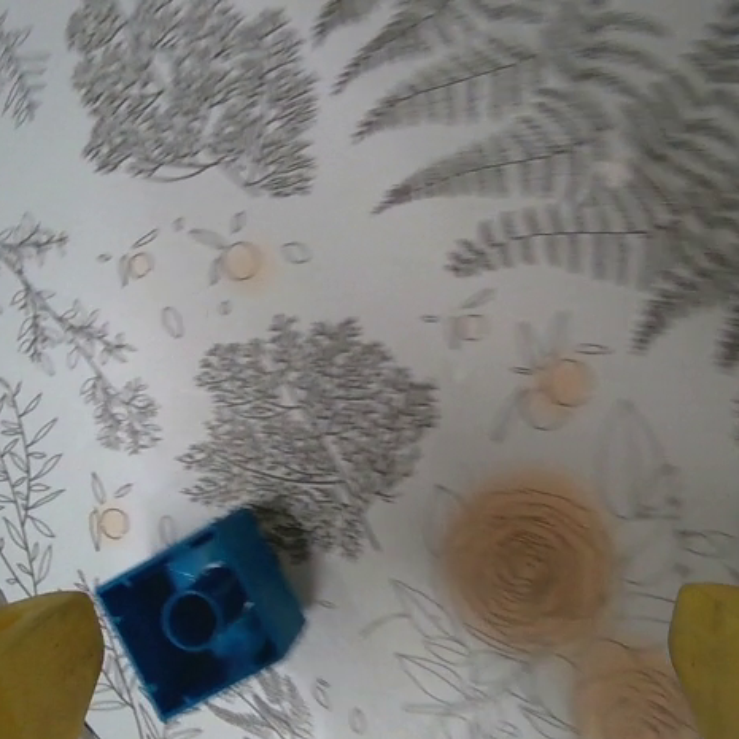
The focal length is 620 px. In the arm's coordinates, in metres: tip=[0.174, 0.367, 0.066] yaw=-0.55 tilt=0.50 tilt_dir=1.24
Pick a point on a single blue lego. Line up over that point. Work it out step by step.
Single blue lego: at (202, 612)
Spot straight below the gripper: (409, 544)
Error right in the picture ≈ -0.044 m
Error up in the picture ≈ -0.012 m
Picture right, in the arm's axes = (cos(yaw), sin(yaw)) = (cos(-0.55), sin(-0.55)) = (0.853, -0.523)
Picture up, in the arm's axes = (-sin(yaw), cos(yaw)) = (0.523, 0.853)
Move = error right × picture right + error up × picture up = -0.044 × (0.853, -0.523) + (-0.012) × (0.523, 0.853) = (-0.044, 0.013) m
New position = tip + move = (0.174, 0.367) + (-0.044, 0.013) = (0.130, 0.380) m
Distance to move = √((-0.044)² + 0.013²) = 0.046 m
Lined up before moving (within 0.02 m)? 0.046 ≥ 0.02, so no
